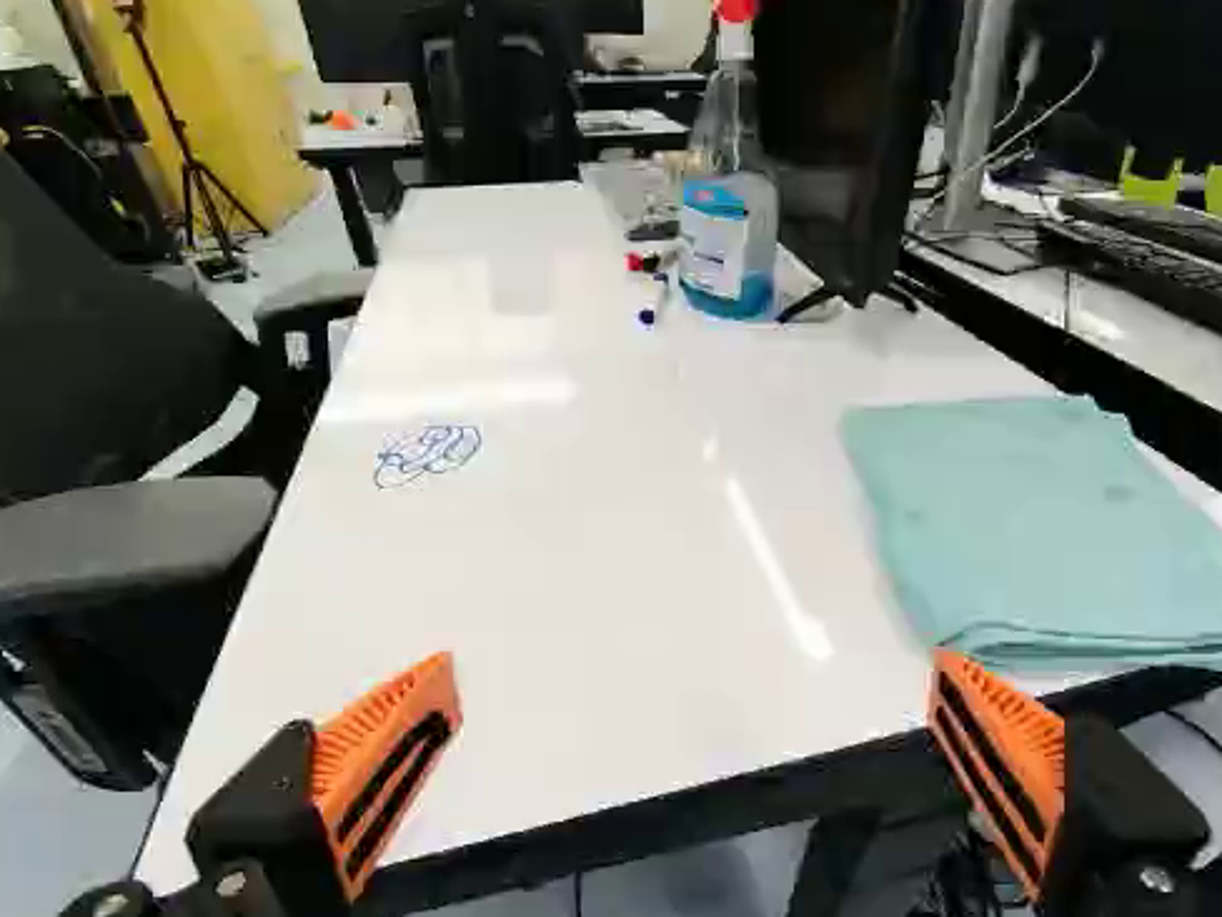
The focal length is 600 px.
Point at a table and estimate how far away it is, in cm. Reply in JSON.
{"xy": [592, 564], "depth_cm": 33.8}
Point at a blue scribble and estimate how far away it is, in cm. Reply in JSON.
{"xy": [426, 452], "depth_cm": 42.9}
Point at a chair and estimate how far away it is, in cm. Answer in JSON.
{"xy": [63, 527], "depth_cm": 35.5}
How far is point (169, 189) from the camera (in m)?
3.309
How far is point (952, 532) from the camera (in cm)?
34.4
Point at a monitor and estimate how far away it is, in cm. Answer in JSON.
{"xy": [842, 61], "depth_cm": 49.2}
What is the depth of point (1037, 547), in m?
0.333
